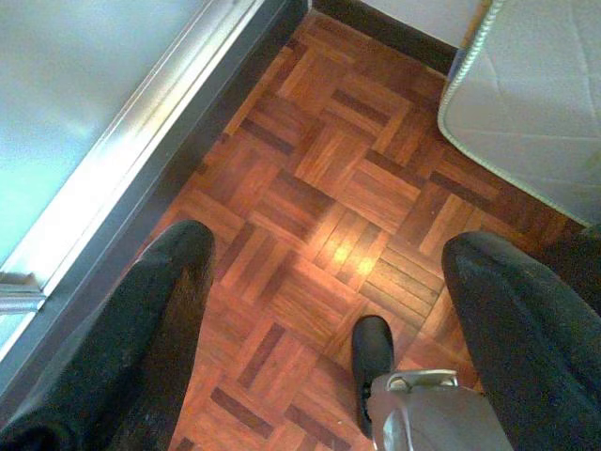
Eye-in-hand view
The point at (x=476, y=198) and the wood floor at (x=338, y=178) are 9.8 inches apart.
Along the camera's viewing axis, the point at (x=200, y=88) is 25.1 inches out.
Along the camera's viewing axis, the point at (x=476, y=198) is 26.9 inches out.
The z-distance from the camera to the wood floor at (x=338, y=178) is 27.8 inches.
